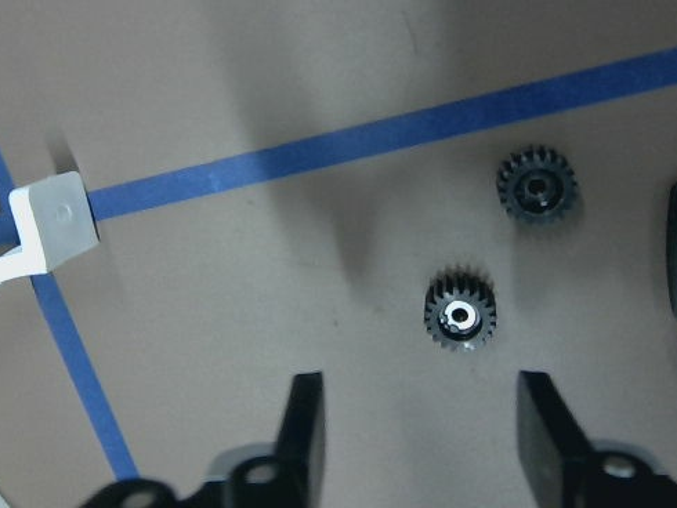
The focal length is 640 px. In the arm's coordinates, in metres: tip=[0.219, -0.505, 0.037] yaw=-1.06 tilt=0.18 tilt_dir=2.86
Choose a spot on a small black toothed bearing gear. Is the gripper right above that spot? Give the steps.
Small black toothed bearing gear: pixel (459, 300)
Spot straight below the gripper: (427, 331)
Gap right in the image ≈ 0.010 m
Gap up in the image ≈ 0.012 m
Image right, in the arm's axes = (cos(yaw), sin(yaw)) = (cos(-1.06), sin(-1.06)) = (0.489, -0.872)
Image up, in the arm's axes = (-sin(yaw), cos(yaw)) = (0.872, 0.489)
Move = gap right × image right + gap up × image up = 0.010 × (0.489, -0.872) + 0.012 × (0.872, 0.489) = (0.015, -0.003) m
New position = tip + move = (0.219, -0.505) + (0.015, -0.003) = (0.234, -0.508) m
Length of the move = √(0.015² + (-0.003)²) = 0.015 m
Lined up (within 0.02 m)? 0.015 < 0.02, so yes
